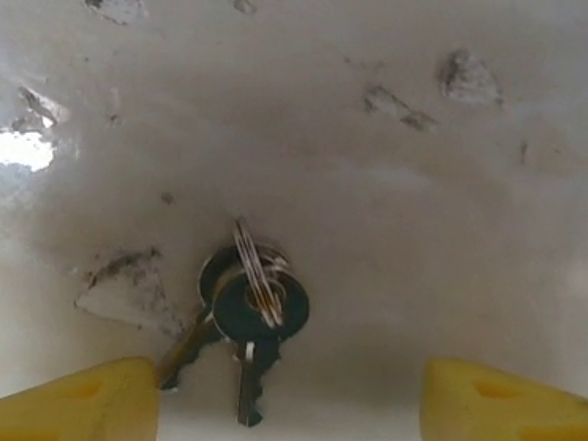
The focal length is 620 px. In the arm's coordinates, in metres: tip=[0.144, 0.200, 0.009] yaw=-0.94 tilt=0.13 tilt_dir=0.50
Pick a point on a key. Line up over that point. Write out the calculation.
Key: at (239, 320)
Spot straight below the gripper: (289, 374)
Offset right in the image ≈ -0.007 m
Offset up in the image ≈ 0.013 m
Image right, in the arm's axes = (cos(yaw), sin(yaw)) = (cos(-0.94), sin(-0.94)) = (0.590, -0.808)
Image up, in the arm's axes = (-sin(yaw), cos(yaw)) = (0.808, 0.590)
Move = offset right * image right + offset up * image up = -0.007 * (0.590, -0.808) + 0.013 * (0.808, 0.590) = (0.006, 0.013) m
Goal = tip + move = (0.144, 0.200) + (0.006, 0.013) = (0.150, 0.213) m
Distance to move = sqrt(0.006^2 + 0.013^2) = 0.014 m
Lined up before the move (within 0.02 m)? 0.014 < 0.02, so yes
